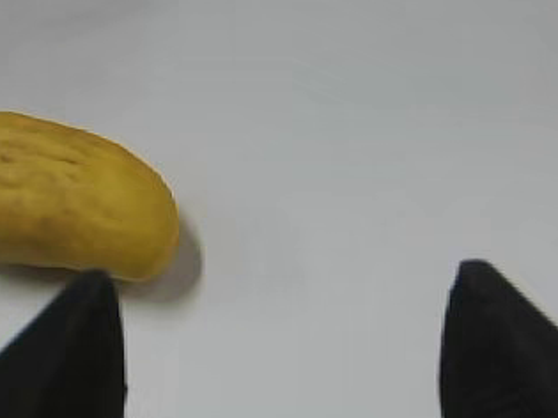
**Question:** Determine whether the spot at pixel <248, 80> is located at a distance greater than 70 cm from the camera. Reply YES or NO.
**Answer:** NO

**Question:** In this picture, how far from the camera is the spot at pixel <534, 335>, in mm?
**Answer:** It's 98 mm away.

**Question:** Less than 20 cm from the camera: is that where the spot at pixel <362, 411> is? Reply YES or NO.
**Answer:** NO

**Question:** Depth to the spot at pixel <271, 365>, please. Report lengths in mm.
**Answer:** Somewhere near 344 mm.

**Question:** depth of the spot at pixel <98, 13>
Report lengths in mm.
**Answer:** Close to 449 mm.

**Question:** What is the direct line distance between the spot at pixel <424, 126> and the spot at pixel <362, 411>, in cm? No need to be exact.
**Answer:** That's roughly 14 cm.

